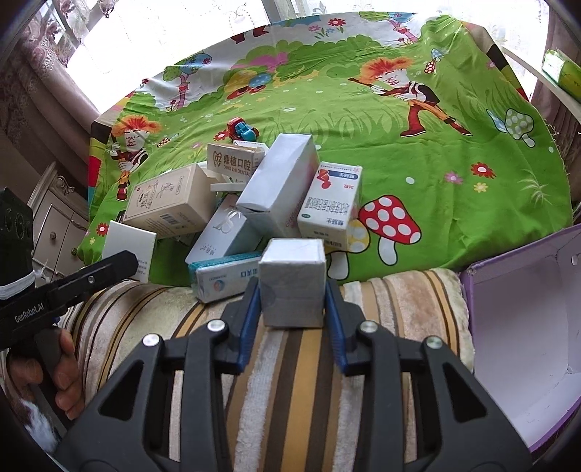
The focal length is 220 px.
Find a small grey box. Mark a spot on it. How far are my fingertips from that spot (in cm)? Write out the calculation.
Where the fingertips would meet: pixel (295, 287), depth ≈ 12.9 cm
Small grey box: pixel (292, 283), depth ≈ 10.7 cm
Forward = object depth - fingertip depth = 10.7 - 12.9 = -2.2 cm
Right of the fingertips ≈ -0.2 cm
Down from the fingertips ≈ -0.8 cm
Total distance = sqrt(forward^2 + right^2 + down^2) = sqrt((-2.2)^2 + (-0.2)^2 + (-0.8)^2) = 2.3 cm
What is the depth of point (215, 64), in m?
0.46
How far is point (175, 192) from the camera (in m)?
0.19
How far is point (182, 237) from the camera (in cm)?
23.4
